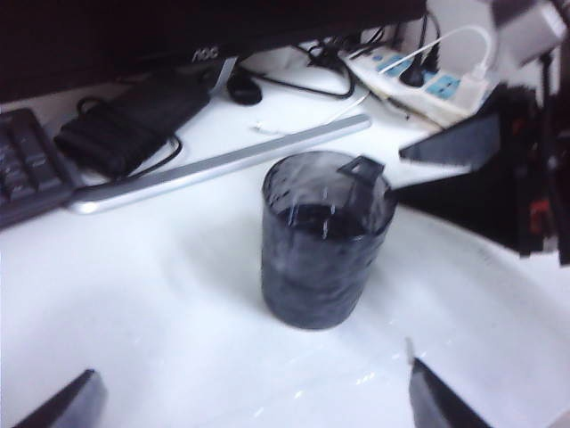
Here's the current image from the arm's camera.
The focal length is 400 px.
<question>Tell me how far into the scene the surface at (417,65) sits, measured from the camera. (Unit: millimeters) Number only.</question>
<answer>586</answer>
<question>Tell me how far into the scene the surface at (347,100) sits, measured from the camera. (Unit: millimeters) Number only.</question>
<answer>496</answer>
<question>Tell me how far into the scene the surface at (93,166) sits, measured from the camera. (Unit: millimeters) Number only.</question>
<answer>346</answer>
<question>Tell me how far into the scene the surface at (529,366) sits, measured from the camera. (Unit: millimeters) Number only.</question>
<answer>272</answer>
